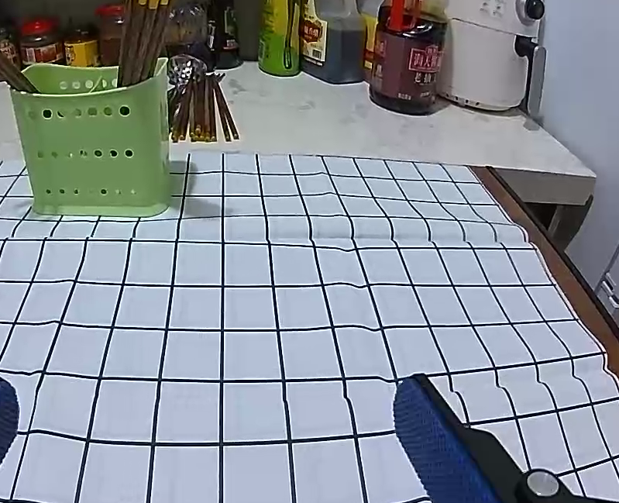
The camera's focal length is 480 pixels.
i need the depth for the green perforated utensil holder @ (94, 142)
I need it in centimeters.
approximately 38.3cm
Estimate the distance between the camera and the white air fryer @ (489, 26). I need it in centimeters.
approximately 70.1cm
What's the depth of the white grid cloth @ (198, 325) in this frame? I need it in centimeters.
approximately 33.5cm
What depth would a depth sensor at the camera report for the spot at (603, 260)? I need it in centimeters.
approximately 69.2cm
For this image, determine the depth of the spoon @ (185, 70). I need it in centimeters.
approximately 75.0cm
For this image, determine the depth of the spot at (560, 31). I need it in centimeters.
approximately 72.2cm
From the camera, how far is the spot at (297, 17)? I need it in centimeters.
approximately 77.9cm
